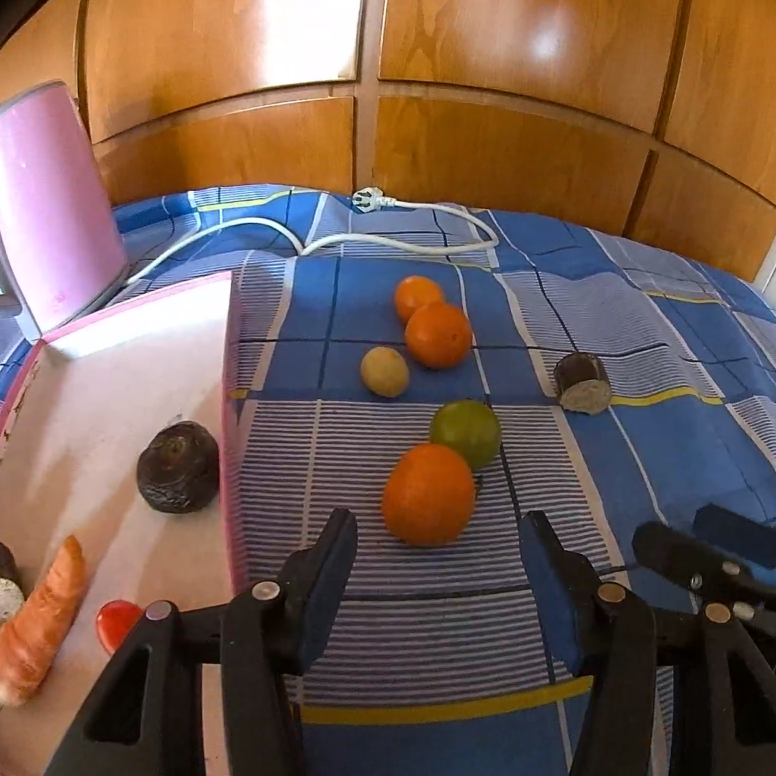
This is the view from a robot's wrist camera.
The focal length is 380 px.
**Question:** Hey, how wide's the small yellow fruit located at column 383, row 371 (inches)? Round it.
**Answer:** I'd say 1 in.

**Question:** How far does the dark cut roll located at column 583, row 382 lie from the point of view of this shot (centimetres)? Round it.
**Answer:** 20 cm or so.

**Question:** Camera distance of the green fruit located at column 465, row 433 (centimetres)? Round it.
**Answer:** It's roughly 16 cm from the lens.

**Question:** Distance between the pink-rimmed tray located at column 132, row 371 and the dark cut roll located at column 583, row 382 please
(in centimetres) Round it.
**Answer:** ~28 cm

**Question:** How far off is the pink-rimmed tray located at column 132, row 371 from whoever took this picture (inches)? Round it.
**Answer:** Estimated at 7 in.

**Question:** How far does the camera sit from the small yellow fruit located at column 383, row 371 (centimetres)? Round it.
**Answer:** Maybe 19 cm.

